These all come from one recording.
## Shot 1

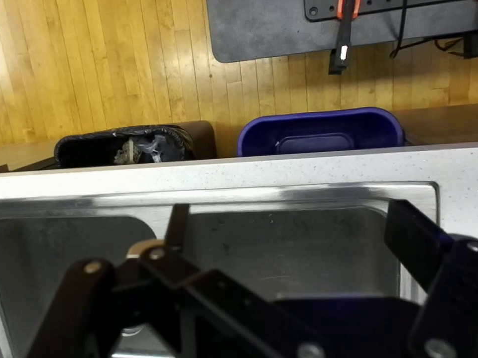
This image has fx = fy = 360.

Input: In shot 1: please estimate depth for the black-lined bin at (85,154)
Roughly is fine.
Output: about 104 cm
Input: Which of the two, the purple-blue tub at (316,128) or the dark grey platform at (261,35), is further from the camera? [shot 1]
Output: the purple-blue tub
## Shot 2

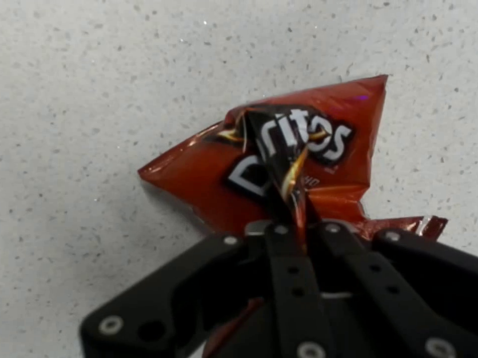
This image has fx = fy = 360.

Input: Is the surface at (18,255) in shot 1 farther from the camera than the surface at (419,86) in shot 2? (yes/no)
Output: yes
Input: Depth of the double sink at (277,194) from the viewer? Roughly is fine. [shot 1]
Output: about 55 cm
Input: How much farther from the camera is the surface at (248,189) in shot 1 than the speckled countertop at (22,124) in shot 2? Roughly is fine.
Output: 37 cm
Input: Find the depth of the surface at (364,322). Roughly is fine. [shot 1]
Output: about 9 cm
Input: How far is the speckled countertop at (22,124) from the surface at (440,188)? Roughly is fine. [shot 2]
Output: about 24 cm
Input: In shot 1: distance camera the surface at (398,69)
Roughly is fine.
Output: about 126 cm
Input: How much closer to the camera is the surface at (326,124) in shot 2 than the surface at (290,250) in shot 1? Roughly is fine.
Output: 55 cm
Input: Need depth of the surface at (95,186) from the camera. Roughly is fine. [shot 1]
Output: about 59 cm
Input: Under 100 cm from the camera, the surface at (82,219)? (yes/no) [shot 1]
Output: yes
